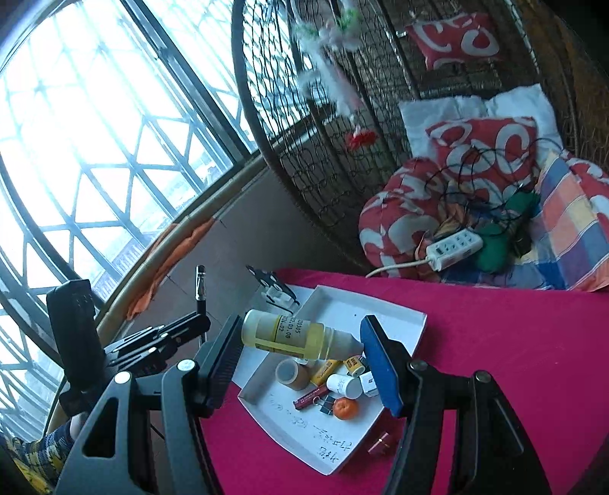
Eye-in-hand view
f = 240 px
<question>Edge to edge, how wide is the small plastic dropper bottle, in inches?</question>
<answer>0.8 in</answer>
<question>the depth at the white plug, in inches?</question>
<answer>15.4 in</answer>
